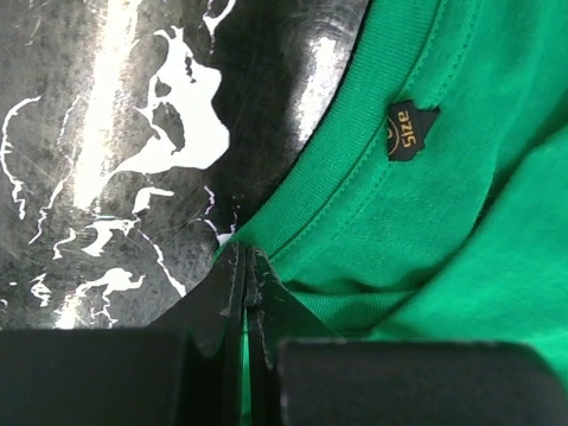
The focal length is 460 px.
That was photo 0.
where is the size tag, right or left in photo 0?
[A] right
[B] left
A
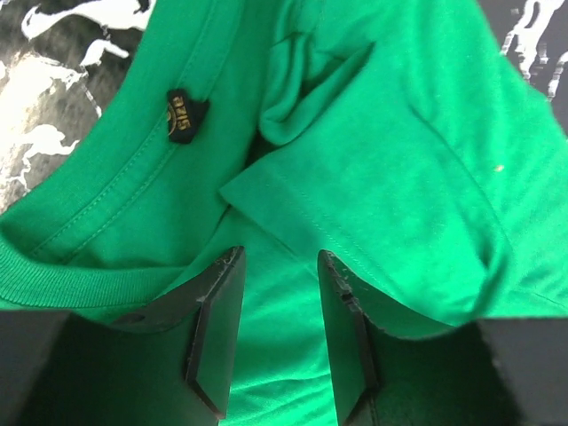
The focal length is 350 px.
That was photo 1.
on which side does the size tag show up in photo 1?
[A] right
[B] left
B
